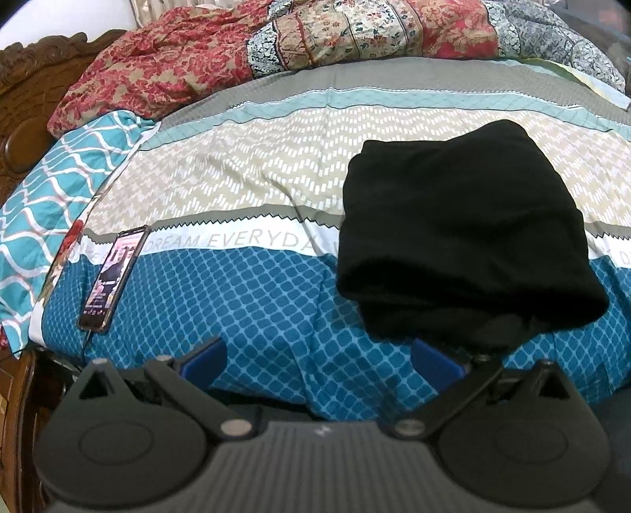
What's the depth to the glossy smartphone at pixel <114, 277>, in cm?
about 31.4 cm
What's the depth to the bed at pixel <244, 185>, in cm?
about 34.8 cm
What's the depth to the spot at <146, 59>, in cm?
about 62.6 cm
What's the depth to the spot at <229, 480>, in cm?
about 4.2 cm
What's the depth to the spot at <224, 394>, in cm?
about 23.3 cm
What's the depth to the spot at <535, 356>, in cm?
about 17.0 cm
